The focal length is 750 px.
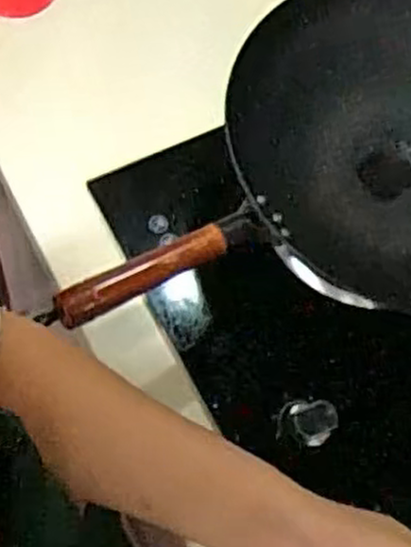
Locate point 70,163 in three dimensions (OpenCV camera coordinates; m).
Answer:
(-0.198, -0.161, 1.077)

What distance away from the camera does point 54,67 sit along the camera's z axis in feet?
3.41

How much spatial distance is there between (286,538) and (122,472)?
99 mm

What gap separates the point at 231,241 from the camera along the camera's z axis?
24.90 inches

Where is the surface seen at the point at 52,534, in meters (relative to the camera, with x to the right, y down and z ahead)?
(-0.078, 0.132, 0.385)

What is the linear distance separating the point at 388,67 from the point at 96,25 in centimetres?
44.1

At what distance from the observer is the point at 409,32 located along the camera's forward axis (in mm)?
760

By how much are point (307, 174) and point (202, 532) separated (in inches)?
17.25

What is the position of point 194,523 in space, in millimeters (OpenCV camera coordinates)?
(-8, 140, 437)

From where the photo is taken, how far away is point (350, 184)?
2.592ft

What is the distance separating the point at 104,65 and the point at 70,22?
7.7 cm

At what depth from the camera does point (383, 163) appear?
787mm

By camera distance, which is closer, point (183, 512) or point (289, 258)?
point (183, 512)

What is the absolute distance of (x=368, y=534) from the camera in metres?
0.45

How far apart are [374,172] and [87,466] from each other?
0.48 metres

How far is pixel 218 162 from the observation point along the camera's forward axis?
31.50 inches

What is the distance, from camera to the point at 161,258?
0.59 meters

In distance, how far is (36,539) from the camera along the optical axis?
373 mm

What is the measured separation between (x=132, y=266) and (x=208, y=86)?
1.840 ft
